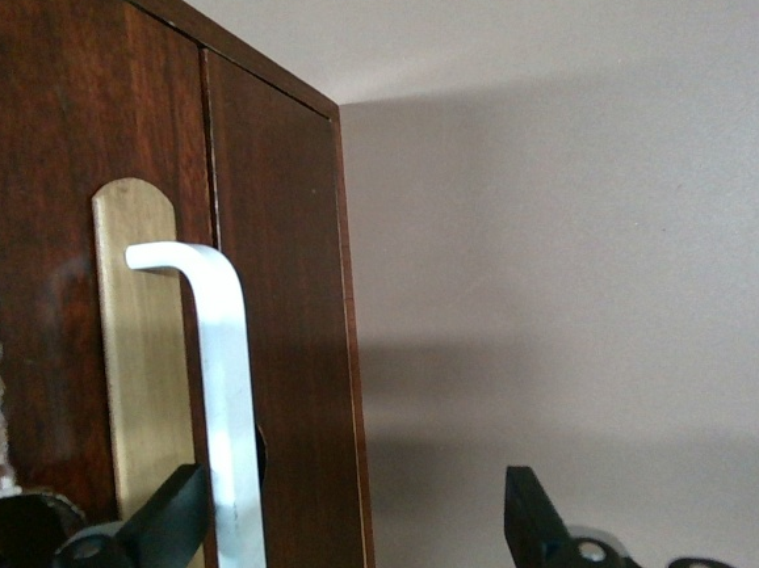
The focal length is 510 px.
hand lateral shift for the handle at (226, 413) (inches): 1.3 to the left
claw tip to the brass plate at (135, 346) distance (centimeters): 8.1
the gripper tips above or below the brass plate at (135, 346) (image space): below
